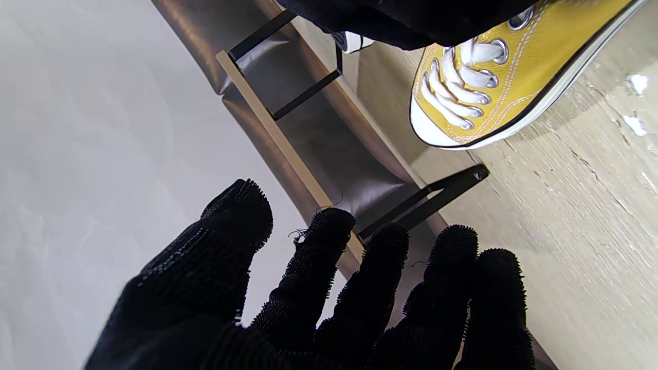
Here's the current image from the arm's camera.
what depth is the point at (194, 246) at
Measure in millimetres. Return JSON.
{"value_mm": 69}
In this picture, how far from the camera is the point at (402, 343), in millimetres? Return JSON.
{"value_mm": 86}
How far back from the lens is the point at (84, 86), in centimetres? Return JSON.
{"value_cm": 59.8}
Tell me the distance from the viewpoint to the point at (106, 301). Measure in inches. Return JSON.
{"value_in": 21.7}
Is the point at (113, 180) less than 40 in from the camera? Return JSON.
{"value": true}
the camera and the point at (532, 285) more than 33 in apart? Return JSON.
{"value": false}
